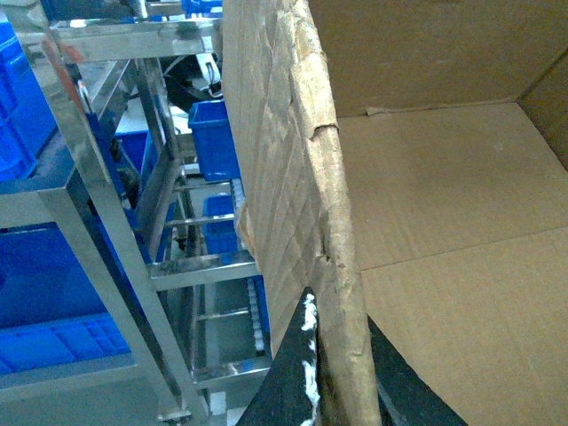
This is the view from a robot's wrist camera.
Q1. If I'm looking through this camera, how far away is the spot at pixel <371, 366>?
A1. Roughly 6.6 cm.

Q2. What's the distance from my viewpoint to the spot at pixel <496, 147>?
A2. Roughly 34.5 cm.

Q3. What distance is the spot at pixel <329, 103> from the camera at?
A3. Roughly 8.2 cm.

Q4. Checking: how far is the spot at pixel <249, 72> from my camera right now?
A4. Roughly 14.7 cm.

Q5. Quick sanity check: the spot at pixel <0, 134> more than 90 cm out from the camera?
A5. Nope.

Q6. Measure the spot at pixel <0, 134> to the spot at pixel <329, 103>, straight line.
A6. Roughly 57.1 cm.

